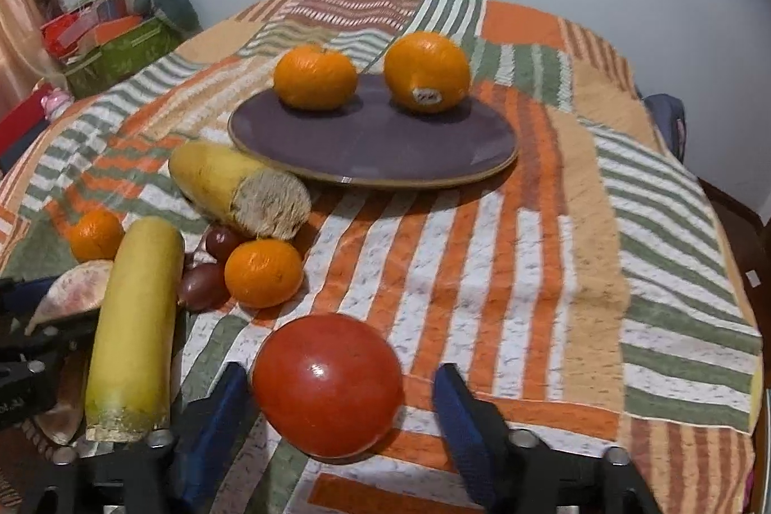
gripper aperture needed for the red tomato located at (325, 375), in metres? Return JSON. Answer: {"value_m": 0.045}
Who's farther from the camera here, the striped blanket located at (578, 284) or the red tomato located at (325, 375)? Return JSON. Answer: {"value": "striped blanket"}
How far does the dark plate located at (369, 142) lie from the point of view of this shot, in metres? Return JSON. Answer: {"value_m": 0.212}
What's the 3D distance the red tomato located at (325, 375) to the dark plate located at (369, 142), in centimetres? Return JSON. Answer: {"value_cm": 17.0}
